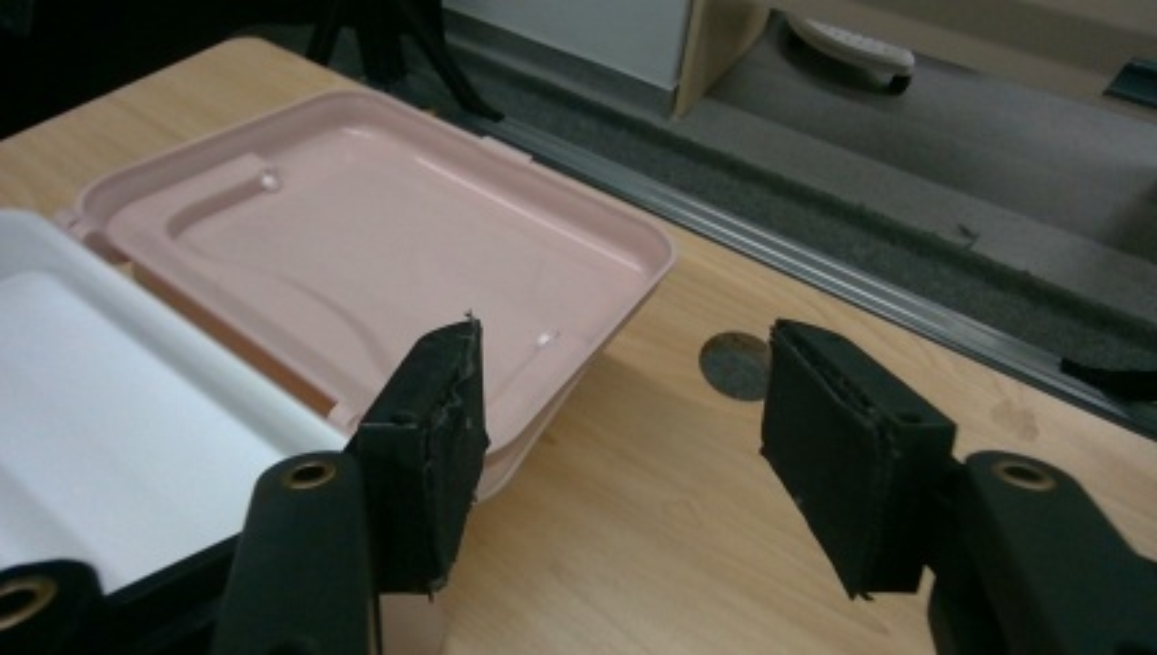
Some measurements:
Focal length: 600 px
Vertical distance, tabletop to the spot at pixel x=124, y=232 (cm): 10.4
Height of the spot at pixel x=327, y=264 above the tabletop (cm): 8.8
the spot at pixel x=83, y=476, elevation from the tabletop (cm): 10.3
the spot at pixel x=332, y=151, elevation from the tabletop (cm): 8.6
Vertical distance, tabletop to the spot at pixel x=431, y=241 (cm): 8.5
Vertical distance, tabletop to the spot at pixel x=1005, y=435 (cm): 0.0
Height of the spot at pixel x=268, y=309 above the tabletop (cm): 9.3
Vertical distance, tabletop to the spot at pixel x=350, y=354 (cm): 9.2
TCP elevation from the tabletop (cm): 19.2
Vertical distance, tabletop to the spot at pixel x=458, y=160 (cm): 9.0
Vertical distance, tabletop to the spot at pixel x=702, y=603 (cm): 0.0
